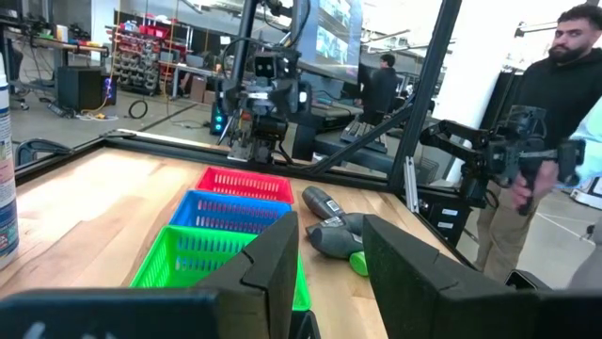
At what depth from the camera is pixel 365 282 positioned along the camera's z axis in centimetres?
44.9

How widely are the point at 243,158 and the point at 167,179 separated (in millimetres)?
232

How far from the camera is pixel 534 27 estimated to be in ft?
9.551

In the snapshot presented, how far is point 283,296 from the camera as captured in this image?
7.5 centimetres

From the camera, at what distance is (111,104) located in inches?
154.24

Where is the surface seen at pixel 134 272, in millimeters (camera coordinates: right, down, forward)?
(-199, 117, 354)

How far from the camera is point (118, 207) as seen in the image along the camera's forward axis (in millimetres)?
475

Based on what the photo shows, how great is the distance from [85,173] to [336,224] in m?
0.463

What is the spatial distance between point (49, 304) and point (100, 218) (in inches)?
19.08

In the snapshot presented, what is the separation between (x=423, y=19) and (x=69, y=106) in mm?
4288

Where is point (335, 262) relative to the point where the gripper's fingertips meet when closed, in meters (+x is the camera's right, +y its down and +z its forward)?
(0.040, 0.122, 0.371)

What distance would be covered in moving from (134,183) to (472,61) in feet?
10.310

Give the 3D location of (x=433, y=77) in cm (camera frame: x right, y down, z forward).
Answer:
(31.8, -23.2, 74.3)

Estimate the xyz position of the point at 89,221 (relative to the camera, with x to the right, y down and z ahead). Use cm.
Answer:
(-30.1, 6.9, 42.4)

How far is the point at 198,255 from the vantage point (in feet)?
1.117

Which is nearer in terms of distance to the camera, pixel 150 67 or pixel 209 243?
pixel 209 243

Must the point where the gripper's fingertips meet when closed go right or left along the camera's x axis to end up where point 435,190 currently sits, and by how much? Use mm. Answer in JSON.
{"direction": "right", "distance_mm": 429}

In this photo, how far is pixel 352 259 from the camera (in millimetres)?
476

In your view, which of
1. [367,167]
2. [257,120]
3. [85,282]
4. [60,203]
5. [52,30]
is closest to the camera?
[85,282]

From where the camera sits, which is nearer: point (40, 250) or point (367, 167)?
point (40, 250)

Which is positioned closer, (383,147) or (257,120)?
(257,120)

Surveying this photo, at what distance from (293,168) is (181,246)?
0.519 m

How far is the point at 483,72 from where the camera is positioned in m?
2.785

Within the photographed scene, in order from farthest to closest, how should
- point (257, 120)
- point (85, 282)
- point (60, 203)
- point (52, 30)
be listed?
point (52, 30) → point (257, 120) → point (60, 203) → point (85, 282)

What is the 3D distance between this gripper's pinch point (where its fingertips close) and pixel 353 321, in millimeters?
310

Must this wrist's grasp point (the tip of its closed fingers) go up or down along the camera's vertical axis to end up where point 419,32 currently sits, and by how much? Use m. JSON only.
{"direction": "up", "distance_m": 1.726}

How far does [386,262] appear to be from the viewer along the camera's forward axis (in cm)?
8.3
